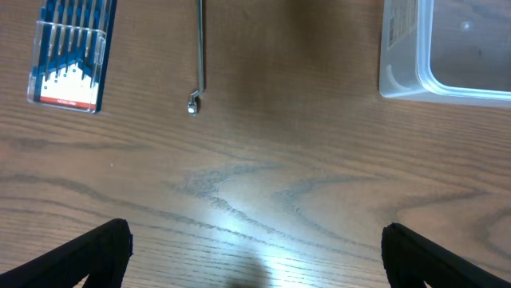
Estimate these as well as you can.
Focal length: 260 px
To centre the container at (445, 57) in the frame, would a left or right pan of the camera help?
right
Which edge of the image, right or left, is the gripper closer to than the thin metal key at (196, 95) is?
right
